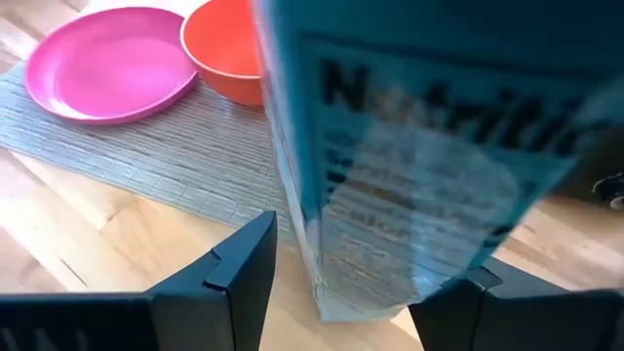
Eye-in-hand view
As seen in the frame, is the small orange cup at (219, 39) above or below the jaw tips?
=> above
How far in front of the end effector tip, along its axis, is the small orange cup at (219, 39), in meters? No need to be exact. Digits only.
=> 0.30
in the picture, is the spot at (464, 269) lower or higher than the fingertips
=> lower
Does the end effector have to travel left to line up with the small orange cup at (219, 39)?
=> yes
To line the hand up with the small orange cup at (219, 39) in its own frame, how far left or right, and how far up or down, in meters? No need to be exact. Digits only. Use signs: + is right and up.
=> (-0.12, 0.07)
